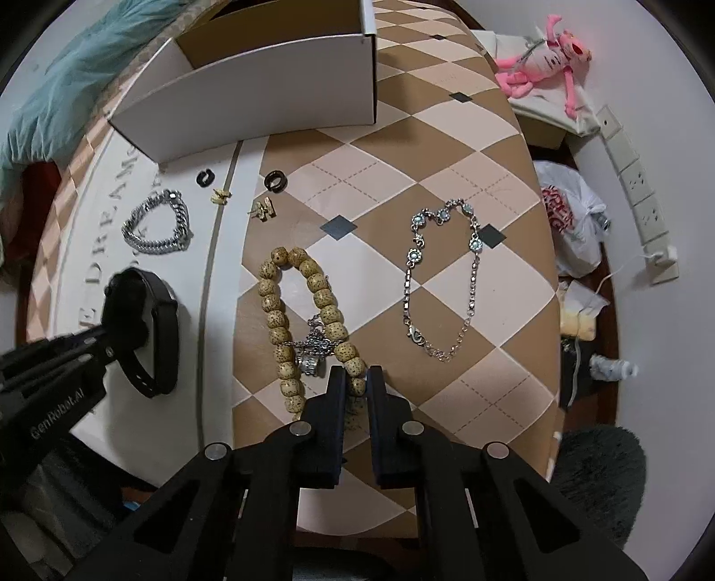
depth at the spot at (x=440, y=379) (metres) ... 0.126
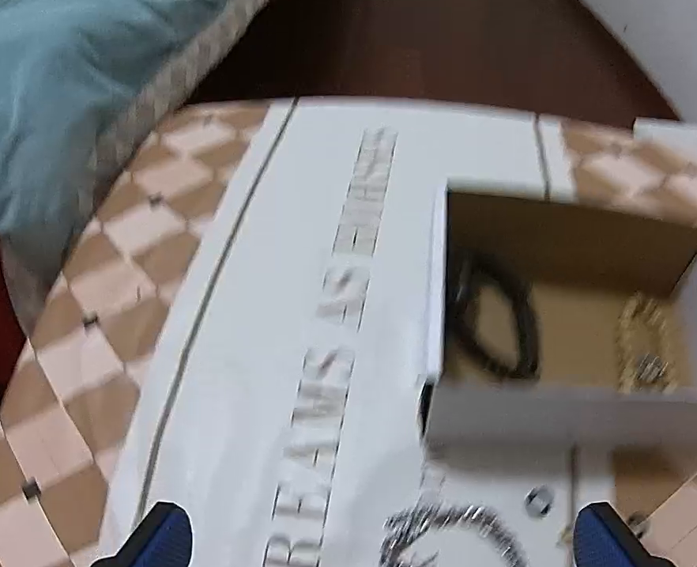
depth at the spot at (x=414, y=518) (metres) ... 0.211
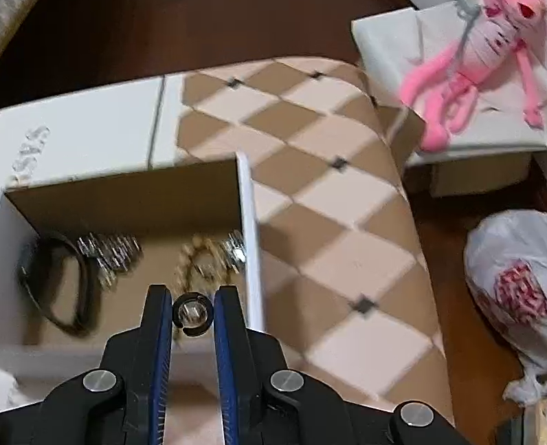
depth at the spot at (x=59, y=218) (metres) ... 0.283
